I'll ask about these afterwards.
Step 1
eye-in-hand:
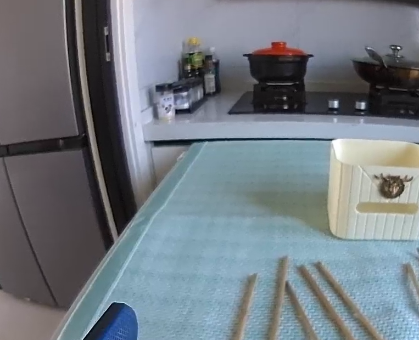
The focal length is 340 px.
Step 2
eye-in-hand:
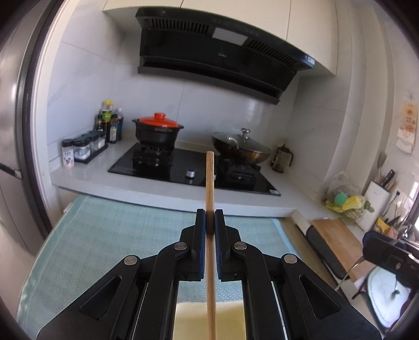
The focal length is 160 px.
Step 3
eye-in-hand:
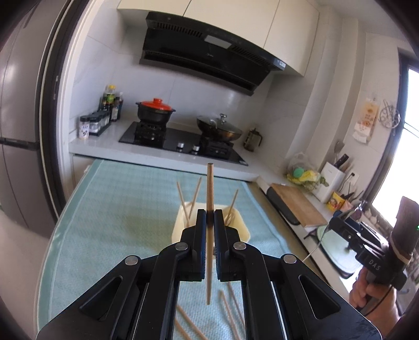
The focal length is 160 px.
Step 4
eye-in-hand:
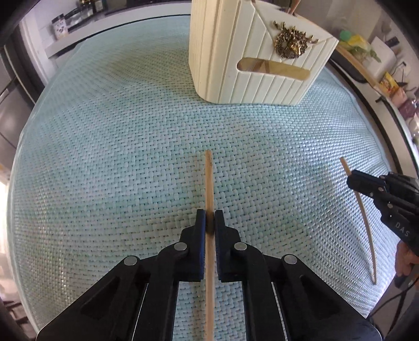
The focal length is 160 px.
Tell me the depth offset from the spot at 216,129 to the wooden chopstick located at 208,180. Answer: -1.0 inches
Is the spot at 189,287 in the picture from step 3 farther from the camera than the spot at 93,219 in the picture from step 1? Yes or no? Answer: no
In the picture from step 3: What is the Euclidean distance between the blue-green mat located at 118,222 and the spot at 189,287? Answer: 10.3 inches
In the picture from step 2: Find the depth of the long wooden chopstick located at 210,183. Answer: 5.5 inches
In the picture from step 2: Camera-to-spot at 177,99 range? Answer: 35.3 inches
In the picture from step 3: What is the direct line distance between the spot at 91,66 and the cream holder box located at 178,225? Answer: 32.9 inches
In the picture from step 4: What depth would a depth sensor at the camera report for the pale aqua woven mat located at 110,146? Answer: 5.6 inches
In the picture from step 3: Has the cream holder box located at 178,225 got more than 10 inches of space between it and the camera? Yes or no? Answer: yes
